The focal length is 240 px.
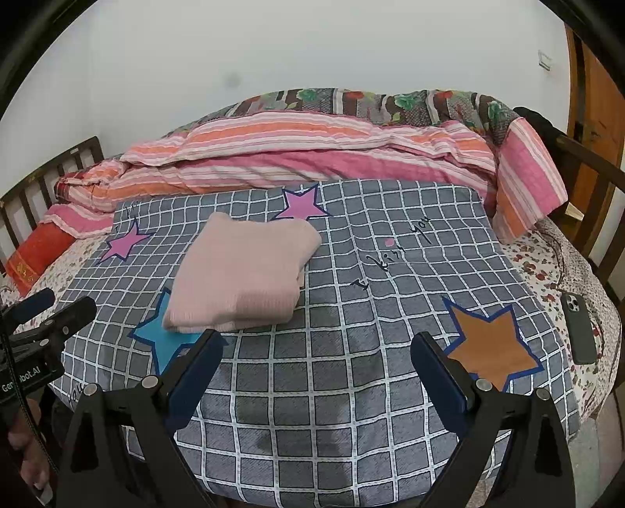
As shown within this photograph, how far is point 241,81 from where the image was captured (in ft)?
1.98

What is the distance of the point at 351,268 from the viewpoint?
0.37 metres

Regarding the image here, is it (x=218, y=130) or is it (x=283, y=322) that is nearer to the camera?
(x=283, y=322)

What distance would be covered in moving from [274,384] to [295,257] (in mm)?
168

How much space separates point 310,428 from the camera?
20.3cm

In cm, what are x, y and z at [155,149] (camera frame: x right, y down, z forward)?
(-48.3, -35.0, 53.7)

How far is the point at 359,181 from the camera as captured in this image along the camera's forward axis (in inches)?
19.54

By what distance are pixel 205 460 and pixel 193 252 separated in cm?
30.9

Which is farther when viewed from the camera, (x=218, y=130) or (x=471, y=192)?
(x=218, y=130)

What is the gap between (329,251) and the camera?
1.374ft

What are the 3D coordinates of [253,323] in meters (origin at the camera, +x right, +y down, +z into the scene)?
(-0.076, 0.067, 0.274)

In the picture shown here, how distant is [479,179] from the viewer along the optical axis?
0.48 metres

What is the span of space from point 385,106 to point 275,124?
0.31m

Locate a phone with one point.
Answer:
(580, 328)

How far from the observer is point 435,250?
40.3 centimetres

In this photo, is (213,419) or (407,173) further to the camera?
(407,173)

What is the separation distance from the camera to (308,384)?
234 millimetres

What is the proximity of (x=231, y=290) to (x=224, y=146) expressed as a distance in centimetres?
40.5
